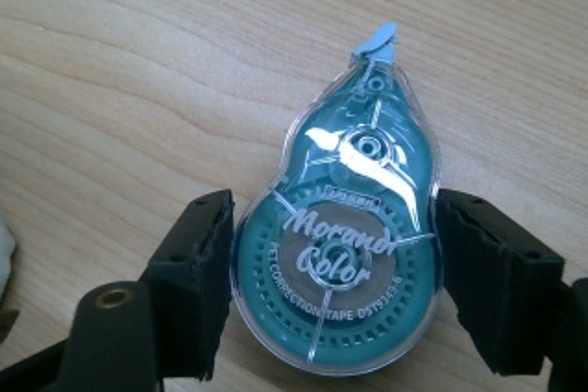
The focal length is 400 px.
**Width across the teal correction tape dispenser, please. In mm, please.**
40 mm.

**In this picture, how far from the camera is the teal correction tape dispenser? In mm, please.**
82 mm.

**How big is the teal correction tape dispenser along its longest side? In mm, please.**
64 mm.

